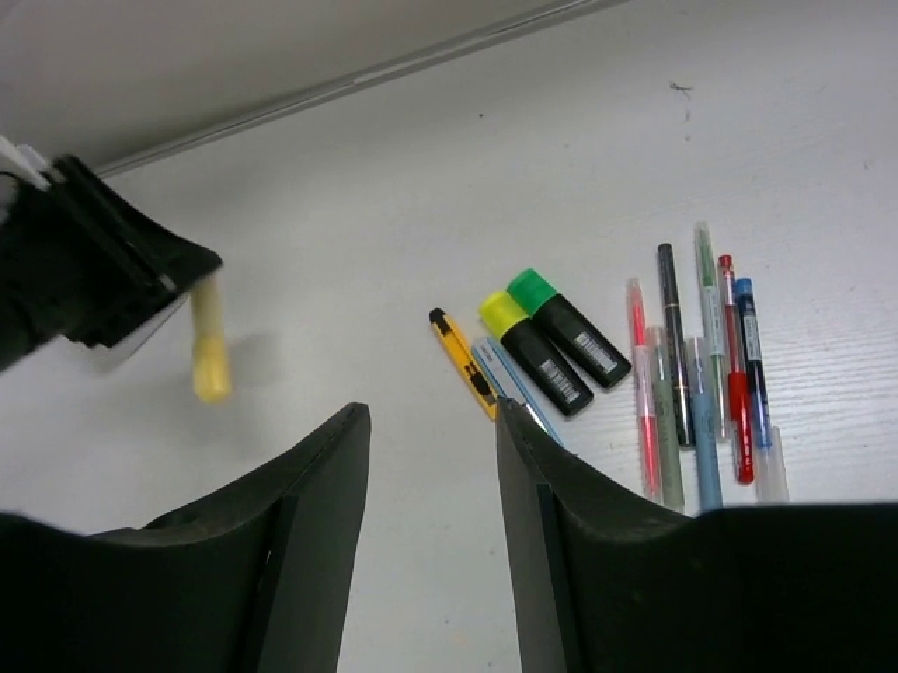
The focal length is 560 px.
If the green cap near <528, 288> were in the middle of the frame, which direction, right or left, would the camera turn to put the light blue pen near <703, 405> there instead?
Right.
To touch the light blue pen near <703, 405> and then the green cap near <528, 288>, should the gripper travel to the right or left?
Left.
